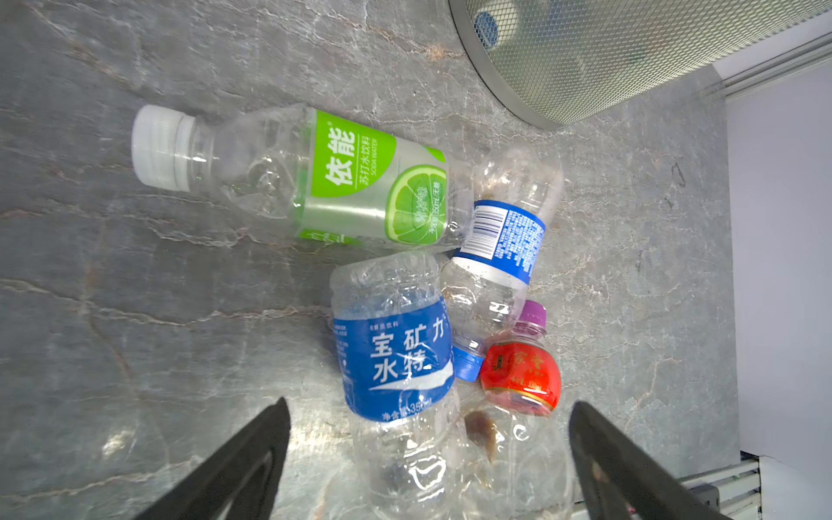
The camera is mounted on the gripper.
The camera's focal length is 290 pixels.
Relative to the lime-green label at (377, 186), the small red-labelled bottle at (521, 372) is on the right in the image.
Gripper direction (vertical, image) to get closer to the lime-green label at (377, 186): up.
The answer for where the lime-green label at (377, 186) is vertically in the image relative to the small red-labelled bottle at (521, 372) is up.
